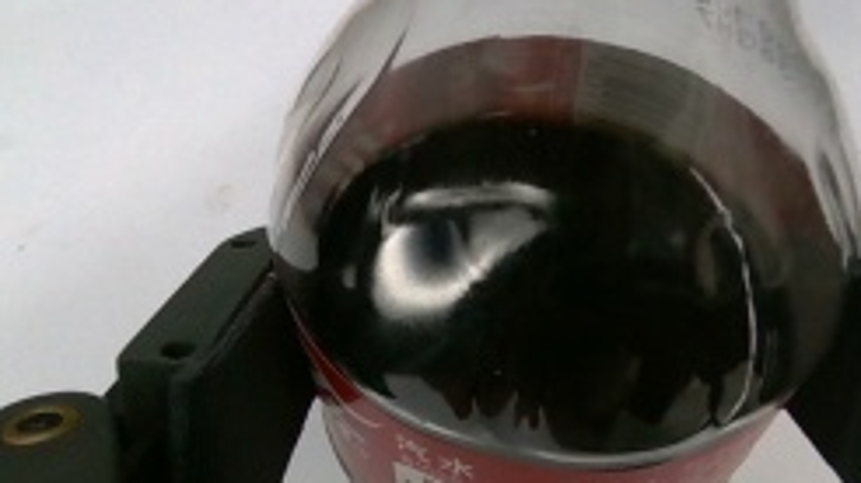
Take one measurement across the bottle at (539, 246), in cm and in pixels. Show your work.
Real span ≈ 6.8 cm
Edges: (274, 246), (859, 246)
Apparent span = 859 − 274 = 585 px
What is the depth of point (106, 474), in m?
0.064
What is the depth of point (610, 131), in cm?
6.9
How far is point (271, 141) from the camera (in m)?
0.265
